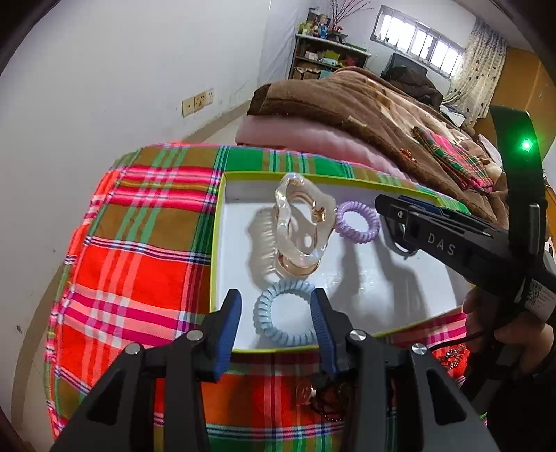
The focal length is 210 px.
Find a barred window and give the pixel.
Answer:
[417,42]

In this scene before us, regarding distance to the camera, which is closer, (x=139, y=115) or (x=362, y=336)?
(x=362, y=336)

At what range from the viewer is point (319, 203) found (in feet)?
0.57

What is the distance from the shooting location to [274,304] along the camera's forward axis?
0.519 feet

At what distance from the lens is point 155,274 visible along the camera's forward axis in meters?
0.15

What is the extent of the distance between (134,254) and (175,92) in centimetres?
94.6

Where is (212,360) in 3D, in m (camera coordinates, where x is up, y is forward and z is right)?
(-0.046, 0.071, -0.024)

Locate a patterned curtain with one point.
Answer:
(480, 70)

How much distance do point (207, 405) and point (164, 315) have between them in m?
0.07

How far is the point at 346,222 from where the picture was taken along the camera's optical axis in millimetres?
216

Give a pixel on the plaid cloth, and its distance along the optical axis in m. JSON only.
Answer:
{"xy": [146, 264], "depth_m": 0.156}

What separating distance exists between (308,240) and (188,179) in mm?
146

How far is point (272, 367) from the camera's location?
13.3 centimetres

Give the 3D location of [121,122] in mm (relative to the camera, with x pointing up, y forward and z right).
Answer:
(439, 559, -577)

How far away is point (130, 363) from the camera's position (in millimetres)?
56

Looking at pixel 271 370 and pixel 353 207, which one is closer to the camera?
pixel 271 370

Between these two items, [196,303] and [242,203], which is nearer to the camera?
[196,303]

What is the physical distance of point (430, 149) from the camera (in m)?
0.51

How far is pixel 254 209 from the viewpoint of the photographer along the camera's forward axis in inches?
8.20

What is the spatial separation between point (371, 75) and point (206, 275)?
1.75 m
